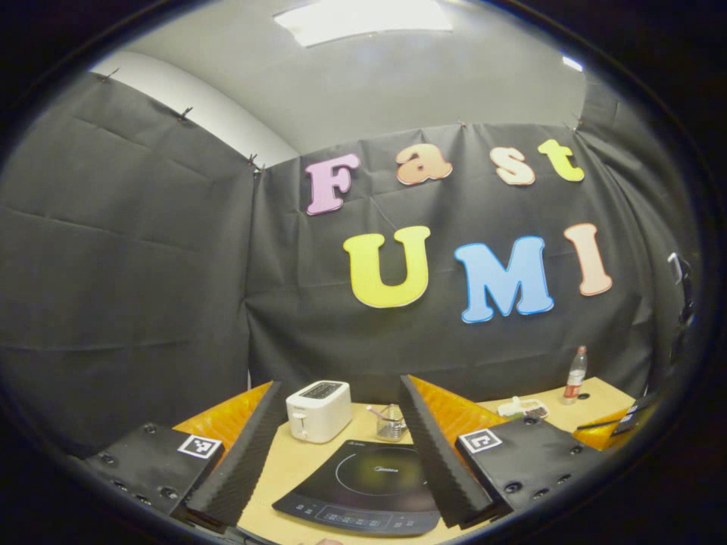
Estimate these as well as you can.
In camera coordinates, the toaster at 320,409 has a depth of twenty-one inches.
In camera coordinates, point 490,181 has a depth of thirty-five inches.
In camera coordinates, point 241,266 has a depth of forty-one inches.
In camera coordinates, point 311,316 has a depth of thirty-eight inches.
In camera coordinates, point 254,113 has a depth of seventy-six inches.
In camera coordinates, point 372,421 has a depth of twenty-seven inches.
The estimated depth of point 354,327 from the camera is thirty-six inches.
